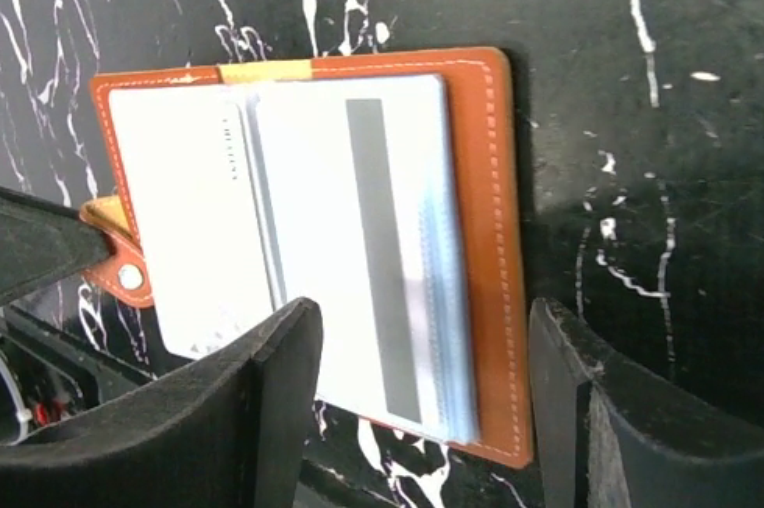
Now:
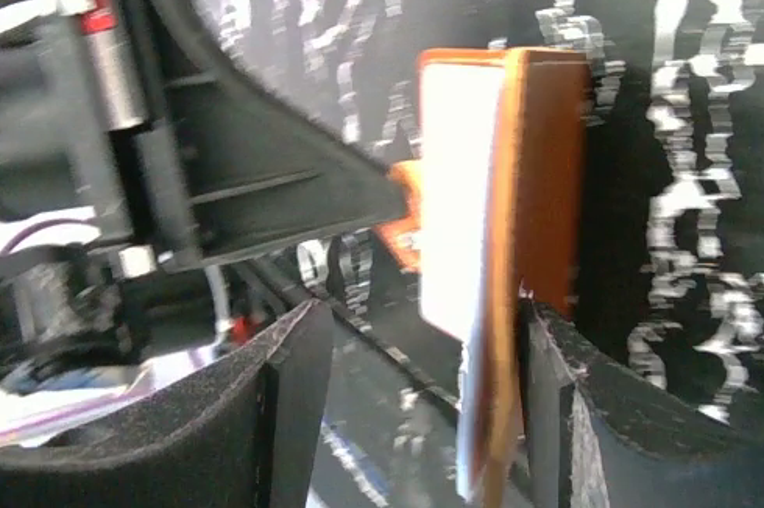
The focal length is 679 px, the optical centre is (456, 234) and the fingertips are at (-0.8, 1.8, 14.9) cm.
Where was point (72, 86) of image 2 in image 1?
out of view
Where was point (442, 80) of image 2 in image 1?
[128, 105]
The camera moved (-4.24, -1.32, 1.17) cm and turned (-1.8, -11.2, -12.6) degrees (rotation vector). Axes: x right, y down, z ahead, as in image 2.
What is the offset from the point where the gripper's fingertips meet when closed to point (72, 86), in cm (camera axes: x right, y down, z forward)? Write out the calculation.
Same point in image 1: out of view, so can't triangulate
Estimated depth ≈ 19.6 cm
Right of the camera = (x - centre x) × depth / focal length = (72 - 456) × 19.6 / 679 = -11.1 cm
Down from the camera = (y - centre y) × depth / focal length = (86 - 234) × 19.6 / 679 = -4.3 cm
From the fingertips = (right, down, depth) - fingertips = (-11.1, -4.3, 19.6) - (-0.8, 1.8, 14.9) = (-10.3, -6.1, 4.7) cm
Between the fingers? no
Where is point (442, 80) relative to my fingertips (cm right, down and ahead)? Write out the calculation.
Same point in image 1: (128, 105)
Lens distortion: small
With the camera's turn undone = (128, 105) rotated by (1.8, 11.2, 12.6) degrees = (312, 41)
Disparity in x = 312 - 442 = -130 px
Pixels from centre = 312 - 456 = -144 px
Depth = (focal length × move right - pixels from centre × move ahead) / disparity = (679 × (-4.24) - (-144) × 1.17) / (-130) = (-2878.96 - (-168.48)) / (-130) = -2710.48 / (-130) = 20.8 cm
Right of the camera = (x - centre x) × depth / focal length = (442 - 456) × 20.8 / 679 = -0.4 cm
Down from the camera = (y - centre y) × depth / focal length = (80 - 234) × 20.8 / 679 = -4.7 cm
From the fingertips = (right, down, depth) - fingertips = (-0.4, -4.7, 20.8) - (-0.8, 1.8, 14.9) = (0.4, -6.5, 5.9) cm
Between the fingers? no
